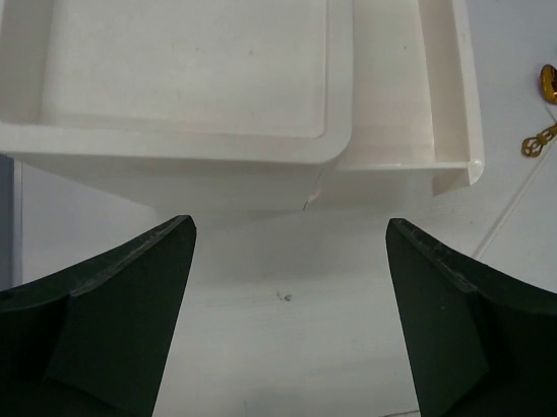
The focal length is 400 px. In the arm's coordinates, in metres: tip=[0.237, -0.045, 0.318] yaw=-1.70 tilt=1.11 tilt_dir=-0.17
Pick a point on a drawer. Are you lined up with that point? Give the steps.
Drawer: pixel (457, 82)
Where the gripper would land if it went straight down: (280, 254)
Offset right in the picture ≈ 0.155 m
Offset up in the picture ≈ 0.148 m
Picture right, in the arm's axes = (cos(yaw), sin(yaw)) = (cos(-1.70), sin(-1.70)) = (-0.129, -0.992)
Picture up, in the arm's axes = (-sin(yaw), cos(yaw)) = (0.992, -0.129)
Move = offset right × picture right + offset up × picture up = 0.155 × (-0.129, -0.992) + 0.148 × (0.992, -0.129) = (0.127, -0.173) m
Target = tip + move = (0.237, -0.045) + (0.127, -0.173) = (0.364, -0.218) m
Distance to move = √(0.127² + (-0.173)²) = 0.215 m
Lined up (within 0.02 m)? 0.215 ≥ 0.02, so no
